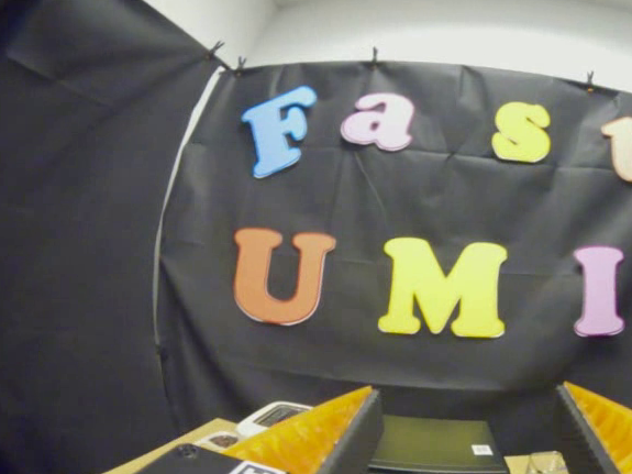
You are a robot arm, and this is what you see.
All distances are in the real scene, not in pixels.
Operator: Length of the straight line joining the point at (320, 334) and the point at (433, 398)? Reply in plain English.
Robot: About 360mm, straight-line.
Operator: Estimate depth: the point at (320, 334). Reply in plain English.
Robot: Roughly 961mm from the viewpoint.
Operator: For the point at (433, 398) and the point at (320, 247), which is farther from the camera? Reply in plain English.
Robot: I think the point at (320, 247).
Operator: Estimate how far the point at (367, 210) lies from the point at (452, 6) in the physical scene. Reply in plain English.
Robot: ~1292mm
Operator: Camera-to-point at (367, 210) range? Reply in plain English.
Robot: About 1056mm.
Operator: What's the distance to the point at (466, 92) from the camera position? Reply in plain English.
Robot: Depth: 1093mm.
